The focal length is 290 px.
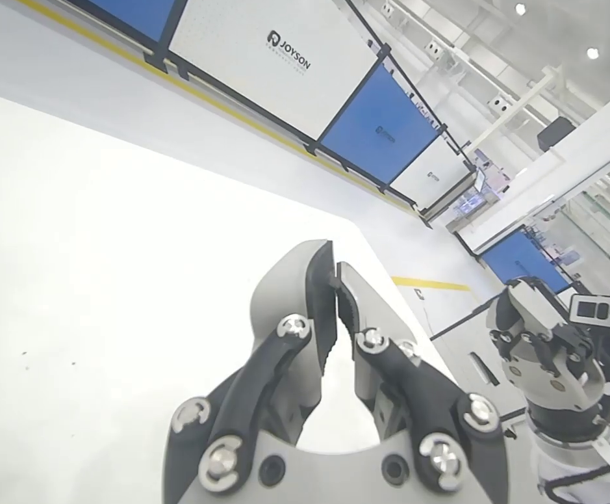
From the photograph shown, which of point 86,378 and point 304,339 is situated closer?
point 304,339

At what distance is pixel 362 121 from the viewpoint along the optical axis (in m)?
1.969

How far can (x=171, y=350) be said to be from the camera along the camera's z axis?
0.280 metres

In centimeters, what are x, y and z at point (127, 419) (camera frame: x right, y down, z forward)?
(-13.0, 12.4, 23.1)

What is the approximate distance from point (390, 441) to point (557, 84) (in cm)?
464.2

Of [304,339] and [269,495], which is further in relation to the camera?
[304,339]

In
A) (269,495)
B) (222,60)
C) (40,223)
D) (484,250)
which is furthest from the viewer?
(484,250)

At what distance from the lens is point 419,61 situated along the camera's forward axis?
152.61 inches

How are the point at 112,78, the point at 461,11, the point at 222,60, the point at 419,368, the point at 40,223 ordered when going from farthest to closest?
the point at 461,11
the point at 222,60
the point at 112,78
the point at 40,223
the point at 419,368

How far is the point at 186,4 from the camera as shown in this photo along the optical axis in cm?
144.7

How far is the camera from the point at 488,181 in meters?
2.809

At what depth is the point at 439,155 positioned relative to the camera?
2.340 m

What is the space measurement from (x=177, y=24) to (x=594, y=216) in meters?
4.381

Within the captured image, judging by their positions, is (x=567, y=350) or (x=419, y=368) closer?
(x=419, y=368)

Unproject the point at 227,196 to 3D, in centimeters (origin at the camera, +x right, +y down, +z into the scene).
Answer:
(-11.8, -8.9, 46.7)

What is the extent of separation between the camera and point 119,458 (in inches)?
8.49

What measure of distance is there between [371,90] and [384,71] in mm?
125

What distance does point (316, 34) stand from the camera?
61.72 inches

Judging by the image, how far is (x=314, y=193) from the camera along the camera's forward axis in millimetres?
1752

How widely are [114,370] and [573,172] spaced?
10.462 feet

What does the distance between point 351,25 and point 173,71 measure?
39.95 inches

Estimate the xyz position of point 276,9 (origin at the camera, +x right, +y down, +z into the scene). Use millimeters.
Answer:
(-132, -1235, 1470)

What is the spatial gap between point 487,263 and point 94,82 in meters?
3.508
